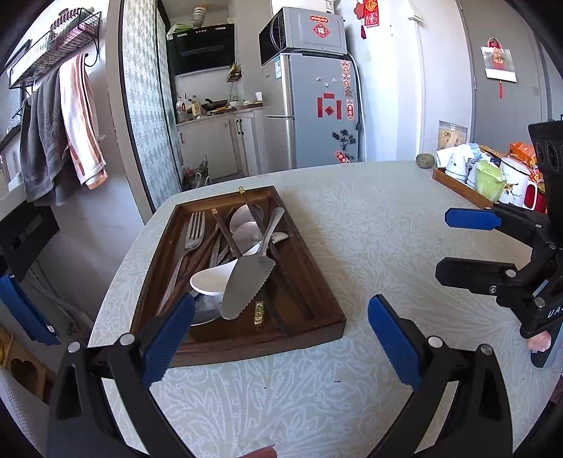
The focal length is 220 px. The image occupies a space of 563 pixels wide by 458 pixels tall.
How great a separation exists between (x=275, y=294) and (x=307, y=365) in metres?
0.07

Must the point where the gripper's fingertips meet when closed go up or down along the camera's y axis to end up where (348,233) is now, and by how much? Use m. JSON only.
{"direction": "up", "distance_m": 0.035}

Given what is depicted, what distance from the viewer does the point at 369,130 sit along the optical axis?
3.115 ft

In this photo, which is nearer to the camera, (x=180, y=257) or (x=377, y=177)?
(x=180, y=257)

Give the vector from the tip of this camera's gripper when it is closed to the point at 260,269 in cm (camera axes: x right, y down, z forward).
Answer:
(-1.7, -0.2, 6.2)

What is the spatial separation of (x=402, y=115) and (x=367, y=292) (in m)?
0.94

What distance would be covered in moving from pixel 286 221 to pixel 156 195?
0.99 meters

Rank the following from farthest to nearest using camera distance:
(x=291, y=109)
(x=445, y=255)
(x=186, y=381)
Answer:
(x=291, y=109) → (x=445, y=255) → (x=186, y=381)

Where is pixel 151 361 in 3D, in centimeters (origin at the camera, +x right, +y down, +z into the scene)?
(-4.8, 4.8, 6.0)

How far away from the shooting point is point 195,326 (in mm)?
169

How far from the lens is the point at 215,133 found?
1.90m

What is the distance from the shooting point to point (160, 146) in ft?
3.95

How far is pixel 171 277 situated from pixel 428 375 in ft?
0.80

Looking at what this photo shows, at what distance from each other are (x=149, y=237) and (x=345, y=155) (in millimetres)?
990

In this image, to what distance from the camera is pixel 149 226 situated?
1.166ft

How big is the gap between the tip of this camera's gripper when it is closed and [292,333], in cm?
3.5

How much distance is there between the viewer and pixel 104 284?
0.69 m

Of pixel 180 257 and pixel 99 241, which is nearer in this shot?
pixel 180 257

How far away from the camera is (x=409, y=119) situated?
30.41 inches

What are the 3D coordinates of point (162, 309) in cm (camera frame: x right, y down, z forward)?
(-11.2, 7.2, 17.5)

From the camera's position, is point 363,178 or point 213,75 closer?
point 363,178

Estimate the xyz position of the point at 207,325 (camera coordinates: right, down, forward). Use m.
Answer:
(-0.063, 0.080, 0.170)

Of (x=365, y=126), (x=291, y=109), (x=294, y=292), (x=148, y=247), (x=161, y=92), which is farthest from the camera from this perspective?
(x=161, y=92)

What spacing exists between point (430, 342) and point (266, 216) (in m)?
0.27

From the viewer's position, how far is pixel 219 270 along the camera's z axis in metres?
0.19

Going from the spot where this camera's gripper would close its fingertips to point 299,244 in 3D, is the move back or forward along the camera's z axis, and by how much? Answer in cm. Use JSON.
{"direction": "forward", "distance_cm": 9.4}

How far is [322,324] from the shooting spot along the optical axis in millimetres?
141
